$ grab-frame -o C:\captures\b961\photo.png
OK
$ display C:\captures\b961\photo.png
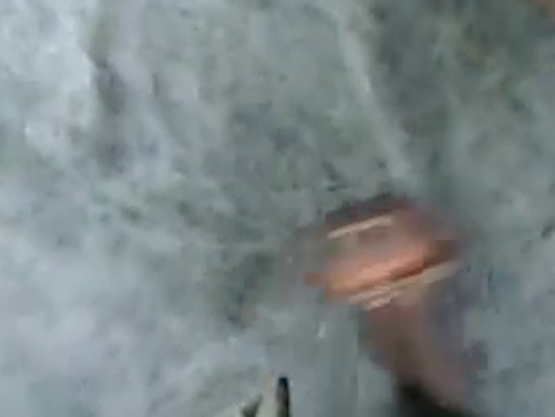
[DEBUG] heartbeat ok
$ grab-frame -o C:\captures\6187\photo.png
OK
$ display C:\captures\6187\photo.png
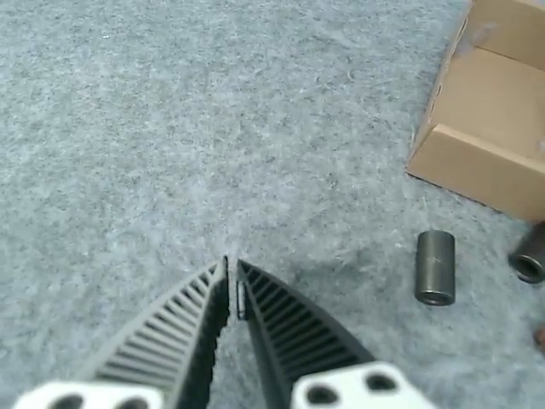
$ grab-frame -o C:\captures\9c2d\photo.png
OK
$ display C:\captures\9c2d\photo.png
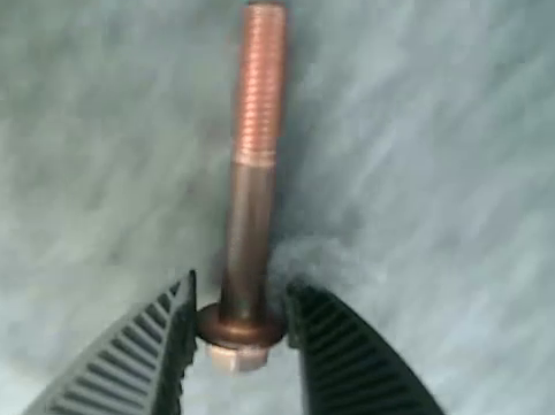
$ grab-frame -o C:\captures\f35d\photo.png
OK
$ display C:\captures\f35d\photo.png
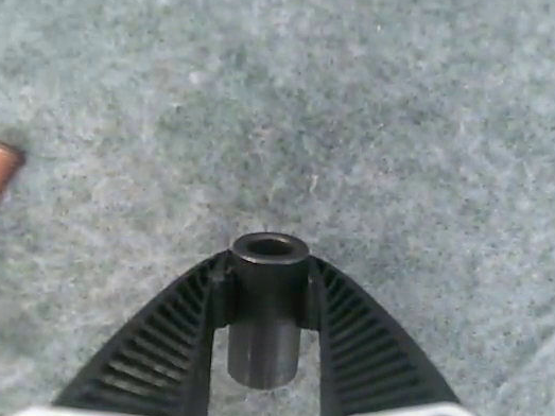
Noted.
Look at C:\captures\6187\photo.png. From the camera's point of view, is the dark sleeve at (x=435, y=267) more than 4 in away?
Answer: yes
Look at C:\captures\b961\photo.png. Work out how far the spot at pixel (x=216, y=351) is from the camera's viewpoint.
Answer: Its depth is about 5.3 in.
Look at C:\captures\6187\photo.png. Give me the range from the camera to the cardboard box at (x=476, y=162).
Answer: Roughly 8.4 in.
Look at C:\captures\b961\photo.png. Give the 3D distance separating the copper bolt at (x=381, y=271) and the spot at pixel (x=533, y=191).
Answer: 1.2 in or so.
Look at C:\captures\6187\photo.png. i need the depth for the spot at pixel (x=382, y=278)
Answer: It's about 7.8 in away.
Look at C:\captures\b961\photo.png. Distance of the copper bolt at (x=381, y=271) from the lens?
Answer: Close to 4.9 in.
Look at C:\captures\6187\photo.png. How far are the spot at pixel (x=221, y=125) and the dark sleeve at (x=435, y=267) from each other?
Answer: Estimated: 5.9 in.
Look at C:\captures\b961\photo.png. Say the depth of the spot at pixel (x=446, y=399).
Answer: The spot at pixel (x=446, y=399) sits about 5.2 in away.
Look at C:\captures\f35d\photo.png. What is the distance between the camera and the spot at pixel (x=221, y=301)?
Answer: Its depth is about 4.5 in.
